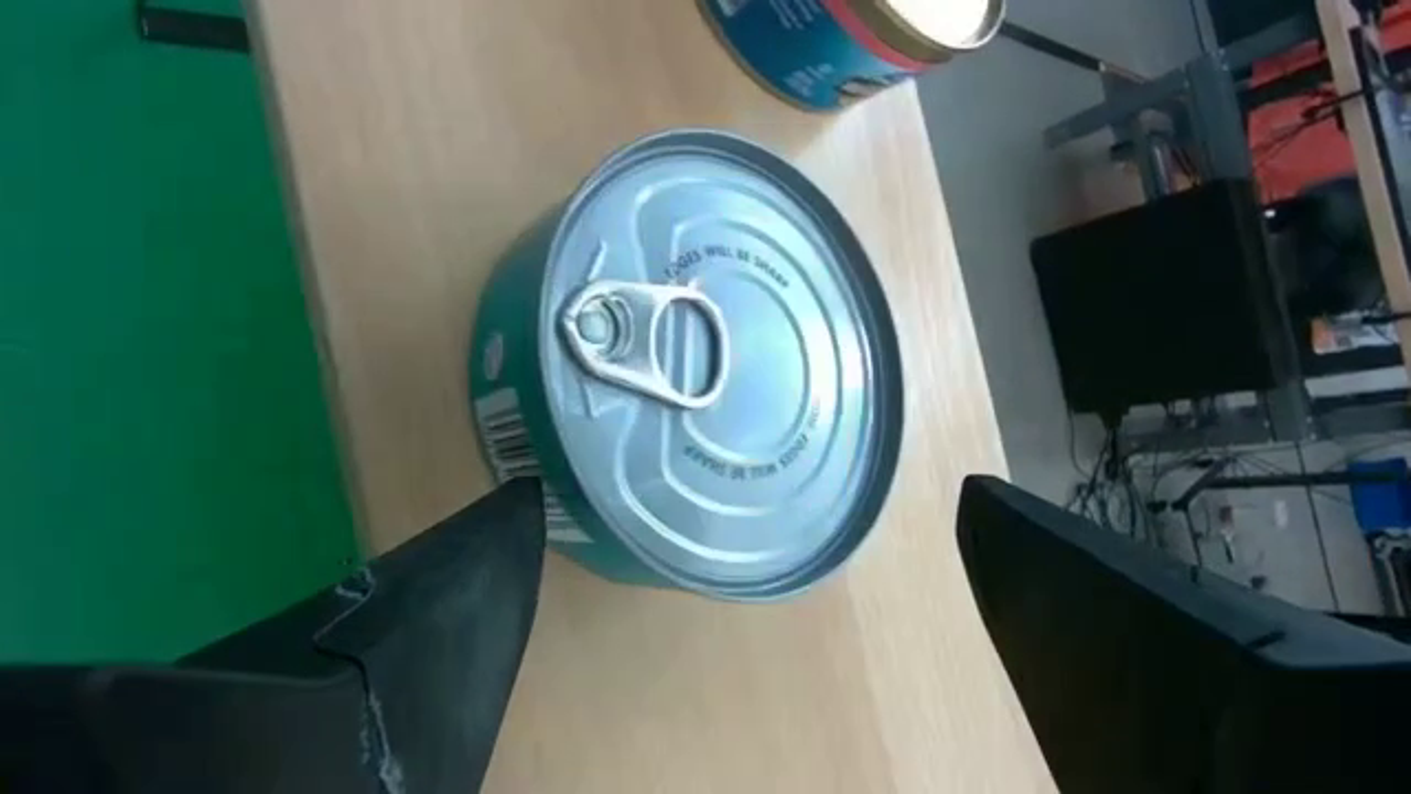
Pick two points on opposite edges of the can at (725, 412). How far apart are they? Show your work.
Actual size: about 8.2 cm
Opposite edges: (550, 216), (850, 552)
Size in pixels = sqrt((850 - 550)^2 + (552 - 216)^2) = 450 px
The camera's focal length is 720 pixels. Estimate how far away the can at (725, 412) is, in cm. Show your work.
Depth = focal length * actual size / size in pixels = 720 * 8.2 / 450 = 13.1 cm
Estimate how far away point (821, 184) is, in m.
0.201
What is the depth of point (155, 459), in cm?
21.8
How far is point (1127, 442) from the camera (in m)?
2.445
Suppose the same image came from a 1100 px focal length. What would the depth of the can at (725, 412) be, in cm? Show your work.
Depth = focal length * actual size / size in pixels = 1100 * 8.2 / 450 = 20.0 cm
